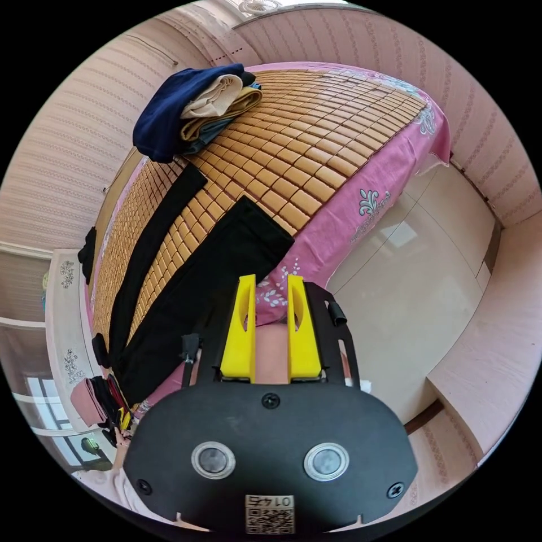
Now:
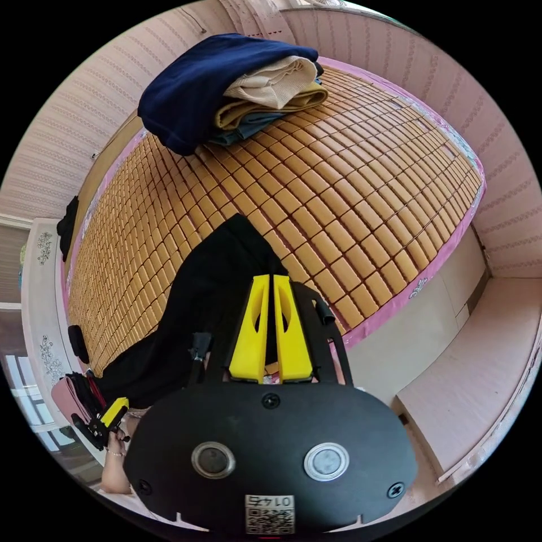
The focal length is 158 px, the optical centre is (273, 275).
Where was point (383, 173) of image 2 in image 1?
[303, 126]
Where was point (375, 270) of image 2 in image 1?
[301, 190]
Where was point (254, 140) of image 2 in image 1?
[216, 144]
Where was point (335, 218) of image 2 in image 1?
[263, 168]
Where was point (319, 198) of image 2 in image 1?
[253, 160]
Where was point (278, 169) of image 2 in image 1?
[227, 154]
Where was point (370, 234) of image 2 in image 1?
[292, 167]
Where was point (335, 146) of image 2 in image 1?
[265, 125]
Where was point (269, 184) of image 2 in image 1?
[221, 166]
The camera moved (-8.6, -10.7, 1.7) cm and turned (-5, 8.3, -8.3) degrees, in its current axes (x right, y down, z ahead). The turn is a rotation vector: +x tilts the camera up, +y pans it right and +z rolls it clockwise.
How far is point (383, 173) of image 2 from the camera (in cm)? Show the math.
In image 1: (303, 126)
Lens distortion: too large to triangulate
Estimated depth ≈ 14.9 cm
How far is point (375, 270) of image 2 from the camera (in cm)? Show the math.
In image 1: (301, 190)
Lens distortion: too large to triangulate
Estimated depth ≈ 15.1 cm
